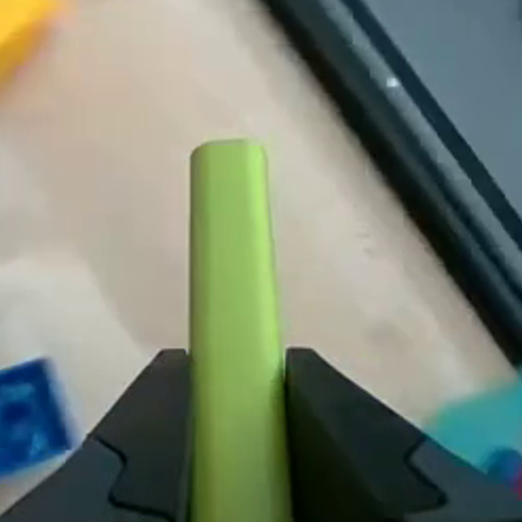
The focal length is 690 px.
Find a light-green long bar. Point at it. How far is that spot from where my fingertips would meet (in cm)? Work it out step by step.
Where the fingertips would meet: pixel (237, 376), depth ≈ 10.9 cm
Light-green long bar: pixel (229, 277), depth ≈ 10.7 cm
Ahead = object depth - fingertip depth = 10.7 - 10.9 = -0.2 cm
Right of the fingertips ≈ -0.1 cm
Down from the fingertips ≈ -1.6 cm
Total distance = sqrt(ahead^2 + right^2 + down^2) = sqrt((-0.2)^2 + (-0.1)^2 + (-1.6)^2) = 1.6 cm
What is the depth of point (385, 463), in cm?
6.9
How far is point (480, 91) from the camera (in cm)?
172.2
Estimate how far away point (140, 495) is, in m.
0.063
